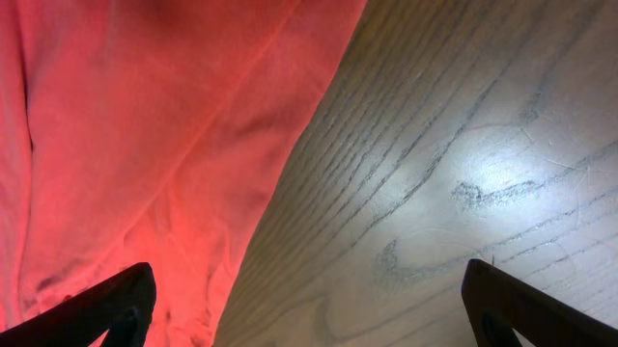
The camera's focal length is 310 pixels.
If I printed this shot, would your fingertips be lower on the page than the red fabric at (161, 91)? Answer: Yes.
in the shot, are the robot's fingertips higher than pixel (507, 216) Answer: No.
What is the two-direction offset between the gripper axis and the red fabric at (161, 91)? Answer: Shift 83 mm left and 40 mm up.
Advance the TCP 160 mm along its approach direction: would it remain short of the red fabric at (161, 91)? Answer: No.
